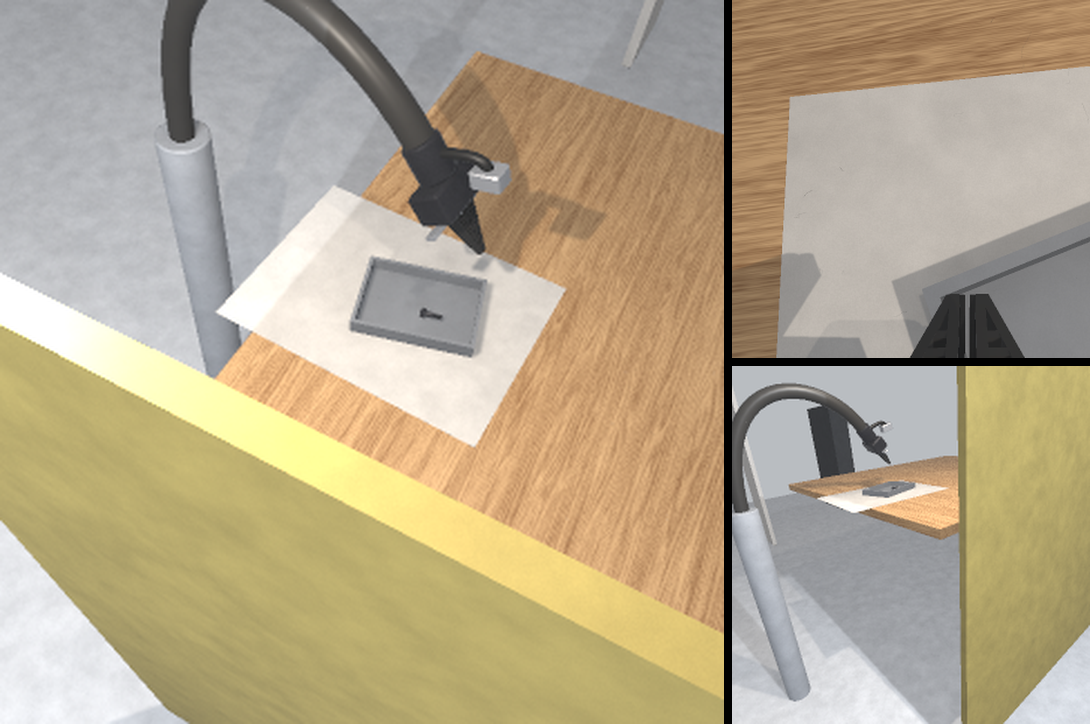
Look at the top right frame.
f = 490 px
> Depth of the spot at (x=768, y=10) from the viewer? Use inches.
10.6 in
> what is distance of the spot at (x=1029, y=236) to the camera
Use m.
0.206 m
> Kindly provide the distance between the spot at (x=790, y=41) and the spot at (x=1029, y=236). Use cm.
15.6 cm
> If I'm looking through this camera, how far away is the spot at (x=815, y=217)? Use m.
0.230 m
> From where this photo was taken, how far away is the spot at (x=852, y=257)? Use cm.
22.0 cm
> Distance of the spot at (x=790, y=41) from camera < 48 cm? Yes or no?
yes
